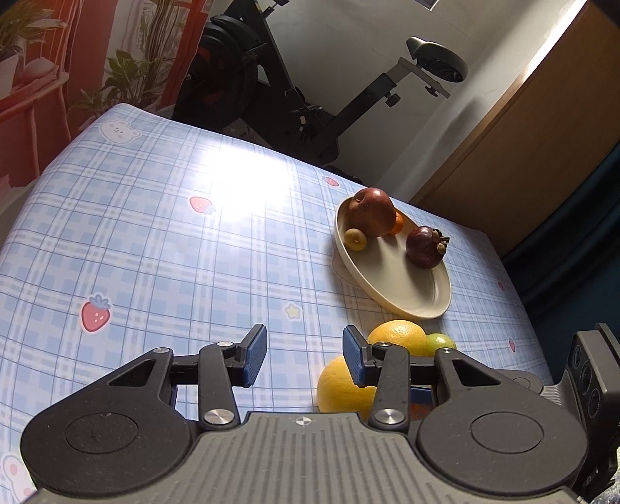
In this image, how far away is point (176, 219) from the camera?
0.819 ft

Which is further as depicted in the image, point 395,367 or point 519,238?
point 519,238

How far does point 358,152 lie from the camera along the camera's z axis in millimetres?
1185

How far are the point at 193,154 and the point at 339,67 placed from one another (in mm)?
960

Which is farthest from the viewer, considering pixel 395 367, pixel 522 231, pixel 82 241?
pixel 522 231

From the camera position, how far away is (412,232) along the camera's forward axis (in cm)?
37.6

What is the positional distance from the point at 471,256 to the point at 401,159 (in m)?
0.700

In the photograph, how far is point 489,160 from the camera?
541mm

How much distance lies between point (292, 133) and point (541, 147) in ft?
2.687

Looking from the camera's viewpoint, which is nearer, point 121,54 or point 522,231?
point 121,54

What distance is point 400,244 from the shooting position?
0.397 metres

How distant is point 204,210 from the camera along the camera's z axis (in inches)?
10.76

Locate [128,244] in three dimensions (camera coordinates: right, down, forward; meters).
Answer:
(-0.152, -0.016, 0.208)

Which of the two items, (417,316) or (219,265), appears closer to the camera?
(219,265)

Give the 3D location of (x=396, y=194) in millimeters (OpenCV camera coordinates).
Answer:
(291, -232, 931)

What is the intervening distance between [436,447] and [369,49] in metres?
1.228

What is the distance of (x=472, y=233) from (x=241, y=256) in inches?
22.38

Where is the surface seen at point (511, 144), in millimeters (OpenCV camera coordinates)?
(451, -265, 496)

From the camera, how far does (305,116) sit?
730 millimetres

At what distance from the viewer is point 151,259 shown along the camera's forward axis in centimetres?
21.4

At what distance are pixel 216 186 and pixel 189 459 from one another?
0.297m

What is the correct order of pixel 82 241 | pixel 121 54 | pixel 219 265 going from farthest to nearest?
pixel 121 54, pixel 219 265, pixel 82 241

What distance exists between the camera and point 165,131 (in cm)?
32.1
